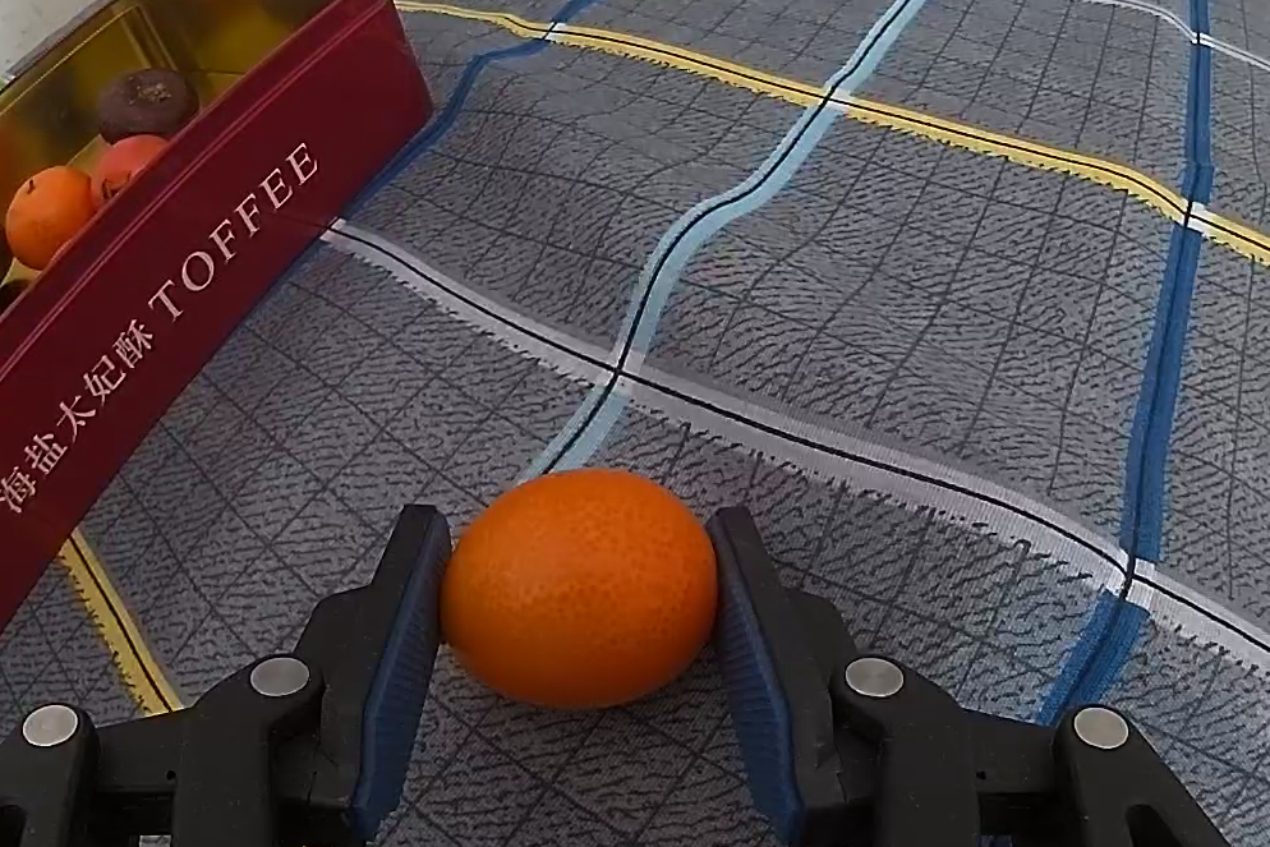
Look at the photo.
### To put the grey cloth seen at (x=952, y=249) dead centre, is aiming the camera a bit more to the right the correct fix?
yes

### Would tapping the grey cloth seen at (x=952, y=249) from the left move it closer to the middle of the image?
no

